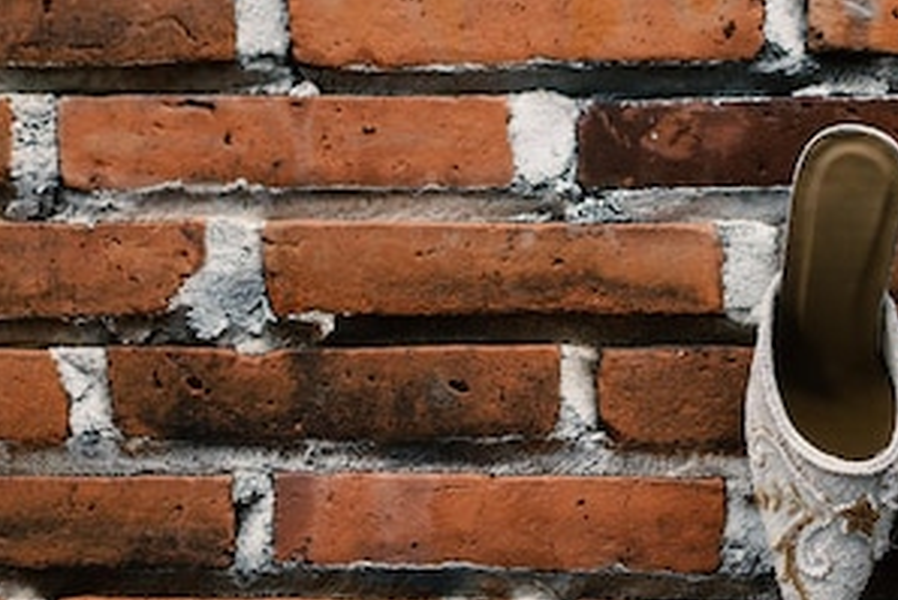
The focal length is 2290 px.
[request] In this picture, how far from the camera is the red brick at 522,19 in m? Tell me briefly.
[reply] The red brick at 522,19 lies at roughly 1.134 m from the camera.
